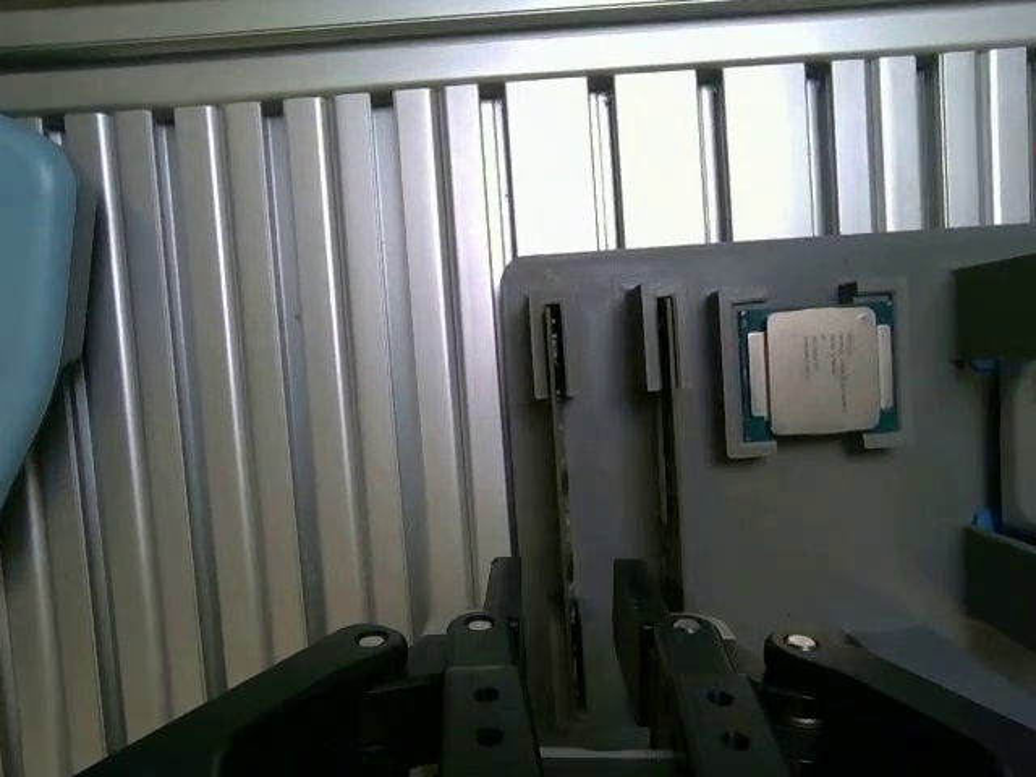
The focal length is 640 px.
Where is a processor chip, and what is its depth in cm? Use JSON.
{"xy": [821, 348], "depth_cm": 21.3}
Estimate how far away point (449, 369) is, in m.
0.237
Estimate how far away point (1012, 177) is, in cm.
23.3
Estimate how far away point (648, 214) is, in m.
0.233
